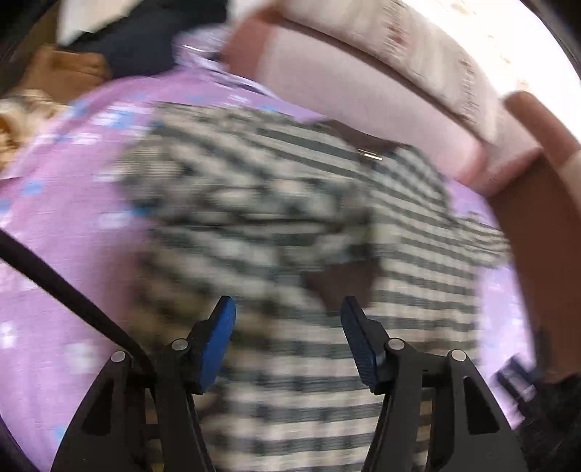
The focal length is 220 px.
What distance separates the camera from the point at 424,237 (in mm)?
275

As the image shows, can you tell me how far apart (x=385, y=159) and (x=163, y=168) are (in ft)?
0.955

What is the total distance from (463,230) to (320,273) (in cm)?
31.5

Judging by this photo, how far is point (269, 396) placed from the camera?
0.127 metres

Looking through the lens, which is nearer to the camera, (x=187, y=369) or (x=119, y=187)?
(x=187, y=369)

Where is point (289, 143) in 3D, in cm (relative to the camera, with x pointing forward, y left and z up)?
(26.3, -0.2, 12.3)

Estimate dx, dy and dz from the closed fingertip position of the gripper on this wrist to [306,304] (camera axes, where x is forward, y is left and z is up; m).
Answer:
(0.040, -0.014, -0.015)

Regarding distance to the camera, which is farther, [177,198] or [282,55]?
[282,55]

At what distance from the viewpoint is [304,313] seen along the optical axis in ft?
0.547

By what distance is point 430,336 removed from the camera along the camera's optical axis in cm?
19.2

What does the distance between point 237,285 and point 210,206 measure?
0.070 meters

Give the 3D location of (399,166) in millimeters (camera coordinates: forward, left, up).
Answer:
(301, -171, 116)

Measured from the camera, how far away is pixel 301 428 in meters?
0.118

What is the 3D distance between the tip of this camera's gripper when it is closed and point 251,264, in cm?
5.3

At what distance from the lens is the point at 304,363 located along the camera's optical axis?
14.7cm

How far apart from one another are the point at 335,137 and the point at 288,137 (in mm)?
67

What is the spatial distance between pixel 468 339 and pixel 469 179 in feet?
1.925

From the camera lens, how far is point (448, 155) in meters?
0.480

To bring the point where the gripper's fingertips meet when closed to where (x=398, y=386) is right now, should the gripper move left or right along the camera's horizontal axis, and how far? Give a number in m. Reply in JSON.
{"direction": "right", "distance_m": 0.035}

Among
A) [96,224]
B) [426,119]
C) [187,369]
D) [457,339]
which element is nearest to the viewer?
[187,369]

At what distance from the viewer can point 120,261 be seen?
0.136m

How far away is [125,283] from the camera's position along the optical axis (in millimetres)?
131

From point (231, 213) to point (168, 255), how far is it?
6.4cm

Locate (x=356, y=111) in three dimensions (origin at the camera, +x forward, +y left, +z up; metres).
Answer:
(0.427, -0.153, 0.295)

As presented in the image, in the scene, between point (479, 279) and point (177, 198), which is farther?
point (479, 279)

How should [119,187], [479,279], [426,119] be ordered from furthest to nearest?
[426,119] → [479,279] → [119,187]

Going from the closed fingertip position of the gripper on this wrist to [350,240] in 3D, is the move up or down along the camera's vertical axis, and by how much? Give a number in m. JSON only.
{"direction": "up", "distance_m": 0.036}
